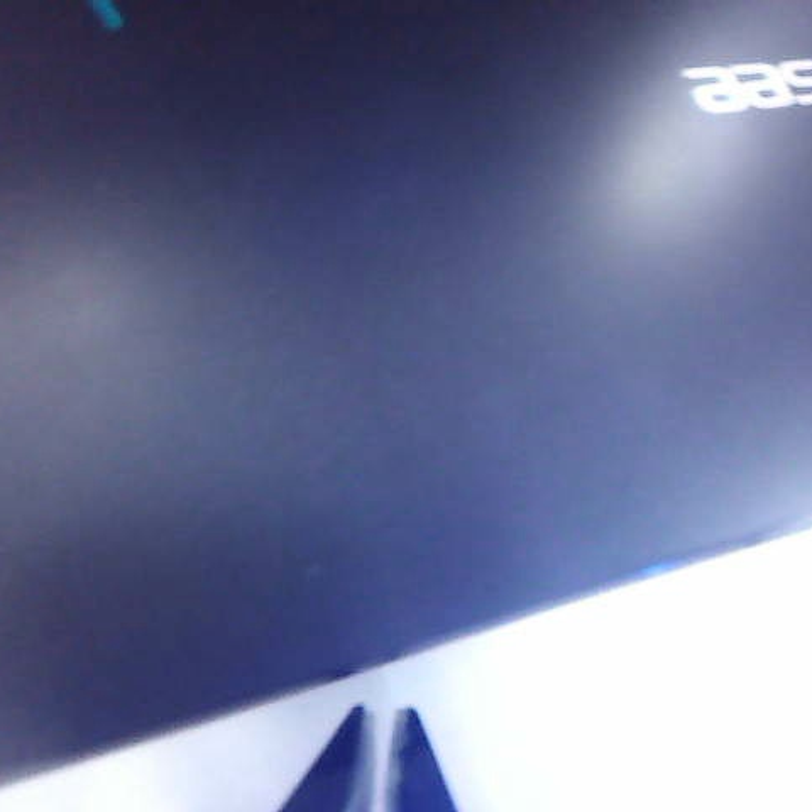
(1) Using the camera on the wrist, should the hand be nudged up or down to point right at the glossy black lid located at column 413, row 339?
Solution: It has to go up to point at the glossy black lid located at column 413, row 339.
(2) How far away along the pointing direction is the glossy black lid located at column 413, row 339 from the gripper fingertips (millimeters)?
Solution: 32 millimetres in the pointing direction.
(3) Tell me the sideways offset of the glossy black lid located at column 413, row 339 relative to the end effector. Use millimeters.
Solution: Estimate: 3 millimetres to the right.
